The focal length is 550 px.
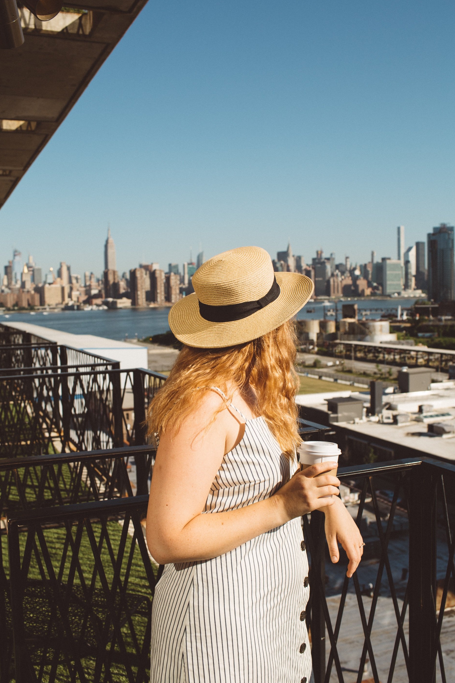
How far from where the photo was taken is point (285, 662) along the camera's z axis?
1367 millimetres

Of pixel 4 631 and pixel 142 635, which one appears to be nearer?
pixel 4 631

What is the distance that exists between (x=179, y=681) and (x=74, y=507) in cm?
63

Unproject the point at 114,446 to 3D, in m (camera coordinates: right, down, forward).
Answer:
(-1.34, 1.24, 6.45)

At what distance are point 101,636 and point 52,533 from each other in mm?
3578

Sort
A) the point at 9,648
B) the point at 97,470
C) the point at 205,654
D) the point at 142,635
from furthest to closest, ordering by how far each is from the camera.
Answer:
the point at 97,470 > the point at 142,635 > the point at 9,648 > the point at 205,654

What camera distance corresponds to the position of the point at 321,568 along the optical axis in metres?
2.04

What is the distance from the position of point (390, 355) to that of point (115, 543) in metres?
66.4

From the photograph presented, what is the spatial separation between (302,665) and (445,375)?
57.5 metres

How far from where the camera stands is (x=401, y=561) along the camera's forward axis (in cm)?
2062

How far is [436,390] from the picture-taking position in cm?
3915

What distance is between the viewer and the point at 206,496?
118cm

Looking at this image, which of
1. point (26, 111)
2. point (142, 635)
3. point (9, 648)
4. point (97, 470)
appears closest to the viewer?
point (9, 648)

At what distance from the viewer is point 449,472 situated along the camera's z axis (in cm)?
187

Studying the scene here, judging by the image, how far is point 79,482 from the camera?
3732 millimetres

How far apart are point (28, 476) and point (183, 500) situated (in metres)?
5.97

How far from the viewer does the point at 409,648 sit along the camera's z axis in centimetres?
206

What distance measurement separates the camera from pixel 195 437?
1153 millimetres

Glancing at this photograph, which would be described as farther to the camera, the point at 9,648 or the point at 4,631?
the point at 9,648

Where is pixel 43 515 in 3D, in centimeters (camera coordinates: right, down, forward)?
(-57, 53, 167)

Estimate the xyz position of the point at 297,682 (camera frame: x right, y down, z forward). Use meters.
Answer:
(0.18, 0.90, 1.42)

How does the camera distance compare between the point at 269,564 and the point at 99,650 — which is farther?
the point at 99,650

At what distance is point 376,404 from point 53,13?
30.6 meters
